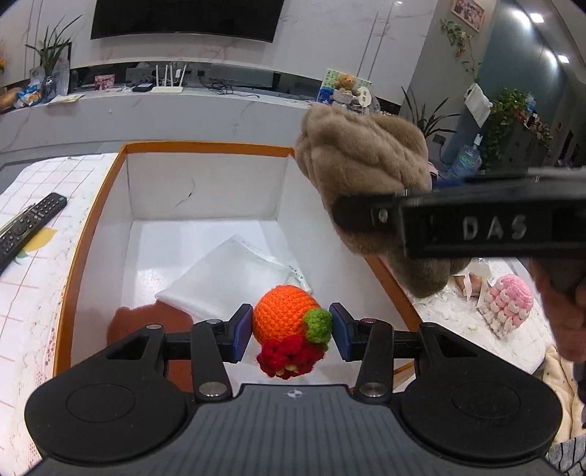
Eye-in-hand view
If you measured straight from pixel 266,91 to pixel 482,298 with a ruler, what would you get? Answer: approx. 1783mm
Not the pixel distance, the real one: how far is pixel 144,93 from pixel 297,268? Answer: approx. 1533mm
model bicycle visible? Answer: no
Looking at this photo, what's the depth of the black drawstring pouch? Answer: I can't answer that: there isn't a black drawstring pouch in the photo.
